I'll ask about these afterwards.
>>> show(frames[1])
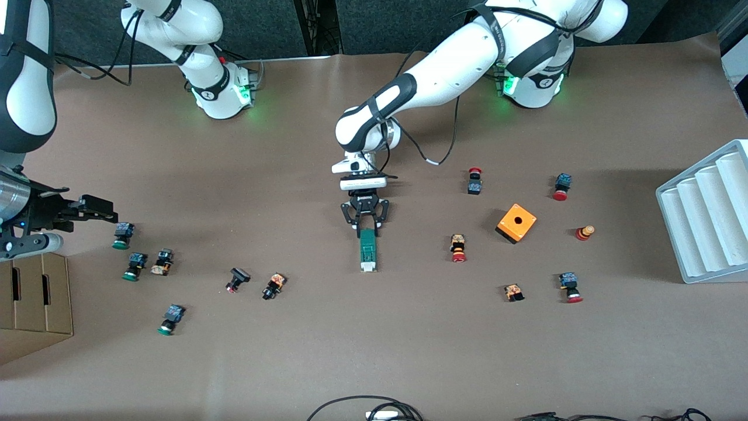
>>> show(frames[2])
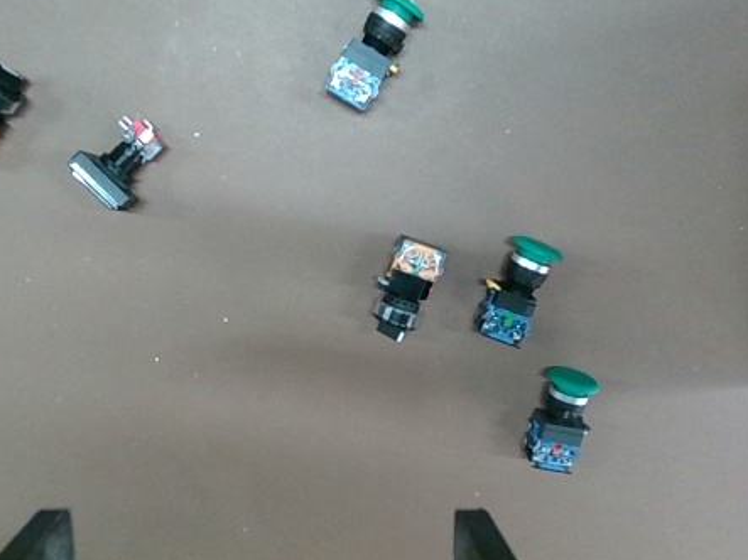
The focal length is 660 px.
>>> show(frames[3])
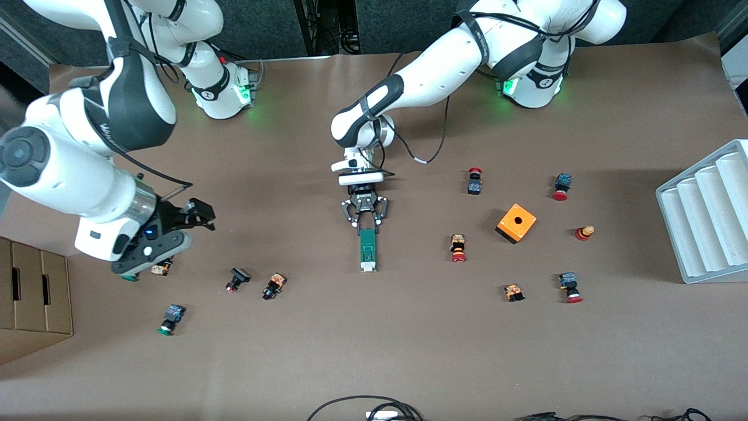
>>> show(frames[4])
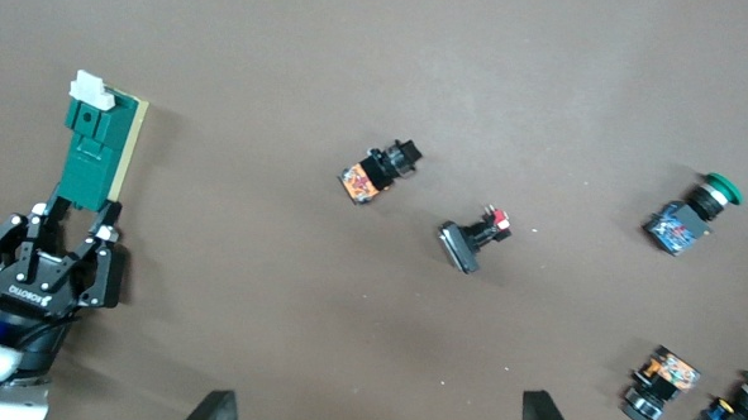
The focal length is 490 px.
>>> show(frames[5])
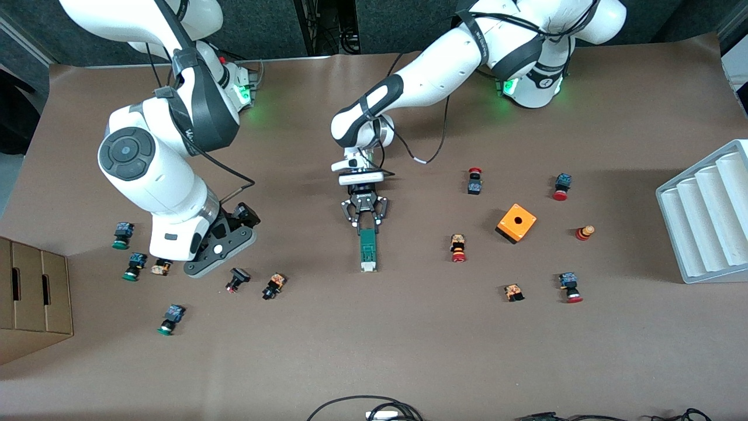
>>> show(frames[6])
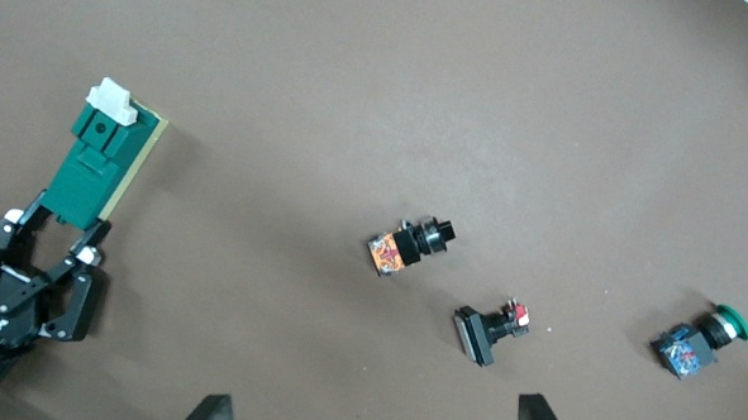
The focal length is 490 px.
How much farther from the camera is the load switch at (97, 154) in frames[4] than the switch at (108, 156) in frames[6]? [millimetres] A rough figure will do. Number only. 70
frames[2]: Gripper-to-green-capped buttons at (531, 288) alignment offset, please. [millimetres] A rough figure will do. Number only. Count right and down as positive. (184, -30)
